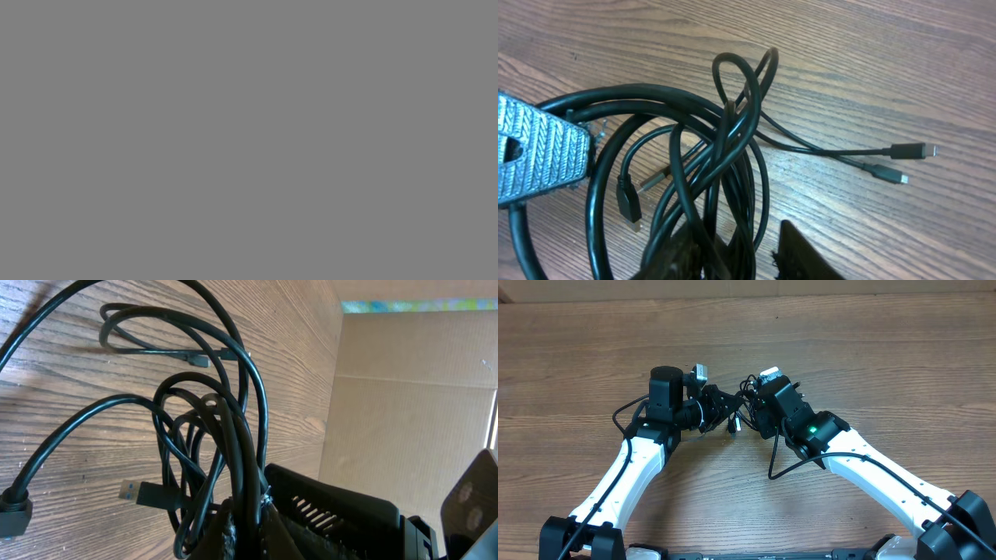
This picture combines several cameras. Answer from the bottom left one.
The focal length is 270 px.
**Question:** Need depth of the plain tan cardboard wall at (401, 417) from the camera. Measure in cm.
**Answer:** Approx. 81.2 cm

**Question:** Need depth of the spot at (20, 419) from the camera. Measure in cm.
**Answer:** Approx. 17.0 cm

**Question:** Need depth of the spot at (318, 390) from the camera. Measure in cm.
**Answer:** Approx. 77.3 cm

